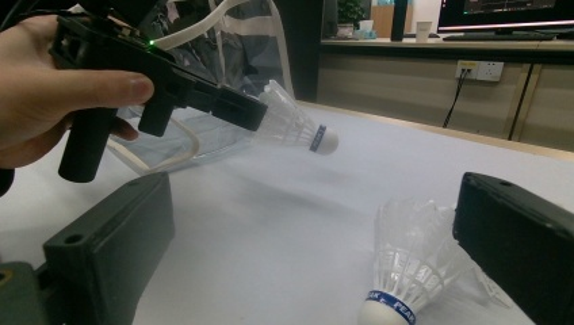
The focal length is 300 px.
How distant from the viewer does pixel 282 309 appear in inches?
6.93

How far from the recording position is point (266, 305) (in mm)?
179

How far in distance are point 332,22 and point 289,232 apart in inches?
74.41

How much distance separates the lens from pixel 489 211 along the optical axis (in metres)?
0.07

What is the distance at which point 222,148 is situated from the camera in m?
0.42

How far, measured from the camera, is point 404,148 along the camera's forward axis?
1.305ft

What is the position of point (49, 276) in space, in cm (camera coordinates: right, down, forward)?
(-4.4, 2.1, 5.4)

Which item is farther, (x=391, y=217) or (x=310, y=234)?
(x=310, y=234)

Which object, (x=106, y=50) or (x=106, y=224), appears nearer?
(x=106, y=224)

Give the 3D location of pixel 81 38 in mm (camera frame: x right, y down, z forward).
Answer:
(-115, -69, 164)

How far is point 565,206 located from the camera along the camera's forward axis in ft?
0.86

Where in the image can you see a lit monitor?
(505, 14)

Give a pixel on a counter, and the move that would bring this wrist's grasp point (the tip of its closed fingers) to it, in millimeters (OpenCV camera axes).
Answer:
(474,45), offset (784, -499, 1118)

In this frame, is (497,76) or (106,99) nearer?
(106,99)

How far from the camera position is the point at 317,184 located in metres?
0.31

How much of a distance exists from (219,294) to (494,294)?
170 millimetres

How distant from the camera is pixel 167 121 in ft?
0.68

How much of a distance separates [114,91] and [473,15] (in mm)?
1745

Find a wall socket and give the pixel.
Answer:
(482, 68)

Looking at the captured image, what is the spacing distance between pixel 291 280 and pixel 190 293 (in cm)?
6.6
